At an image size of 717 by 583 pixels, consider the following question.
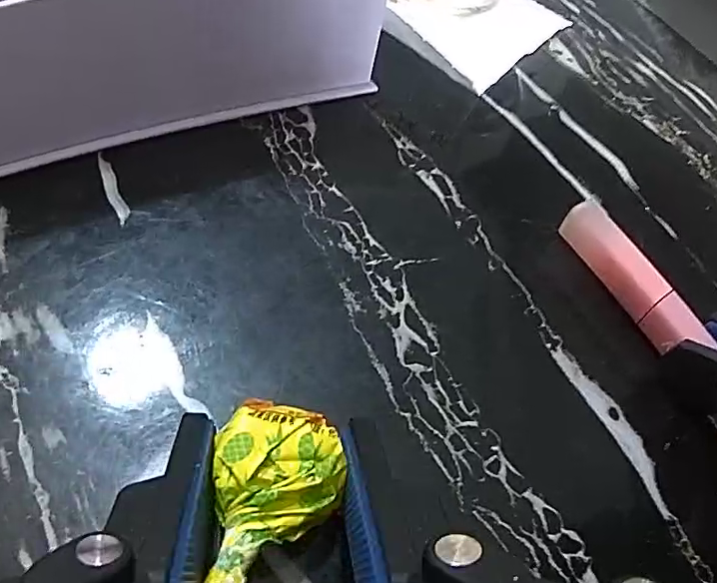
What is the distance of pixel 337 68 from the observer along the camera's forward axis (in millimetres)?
205

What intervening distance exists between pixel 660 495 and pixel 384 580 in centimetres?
10.9

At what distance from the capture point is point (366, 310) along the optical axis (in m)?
0.16

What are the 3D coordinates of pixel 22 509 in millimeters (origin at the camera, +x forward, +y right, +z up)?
(114, -72, -49)

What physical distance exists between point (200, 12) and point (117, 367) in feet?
0.34

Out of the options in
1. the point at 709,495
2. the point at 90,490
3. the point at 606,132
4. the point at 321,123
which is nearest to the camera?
the point at 90,490

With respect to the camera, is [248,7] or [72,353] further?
[248,7]

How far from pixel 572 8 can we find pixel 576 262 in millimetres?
205

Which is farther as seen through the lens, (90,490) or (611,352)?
(611,352)

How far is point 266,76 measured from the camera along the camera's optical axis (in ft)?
0.63

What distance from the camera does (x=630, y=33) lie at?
31.4 centimetres

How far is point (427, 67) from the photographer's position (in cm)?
24.1

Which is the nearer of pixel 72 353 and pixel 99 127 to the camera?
pixel 72 353

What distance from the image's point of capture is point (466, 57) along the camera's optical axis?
0.816 feet

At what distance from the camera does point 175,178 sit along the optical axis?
0.589 feet

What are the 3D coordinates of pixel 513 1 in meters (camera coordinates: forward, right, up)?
(0.296, 0.087, 0.153)

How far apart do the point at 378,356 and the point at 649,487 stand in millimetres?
84

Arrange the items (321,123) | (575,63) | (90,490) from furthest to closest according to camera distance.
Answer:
(575,63) > (321,123) > (90,490)

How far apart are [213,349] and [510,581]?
0.316 ft

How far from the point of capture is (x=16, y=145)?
0.528 ft

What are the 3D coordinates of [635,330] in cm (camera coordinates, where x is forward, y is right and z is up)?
(17.9, 8.8, -1.3)

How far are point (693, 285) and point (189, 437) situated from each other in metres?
0.18

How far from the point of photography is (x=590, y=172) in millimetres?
221
